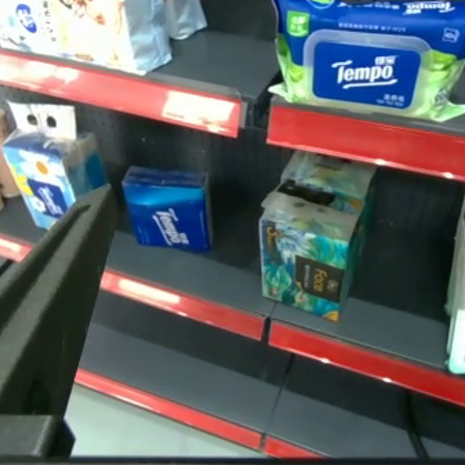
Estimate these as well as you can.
Looking at the blue tissue pack at (x=167, y=193), how wide is it in cm? Return JSON.
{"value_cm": 15.0}
Need depth of the teal box at (x=57, y=166) from the camera. Answer in cm. Return JSON.
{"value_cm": 77.6}
What's the depth of the blue tissue pack at (x=167, y=193) in this frame in cm? Return JSON.
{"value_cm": 77.3}
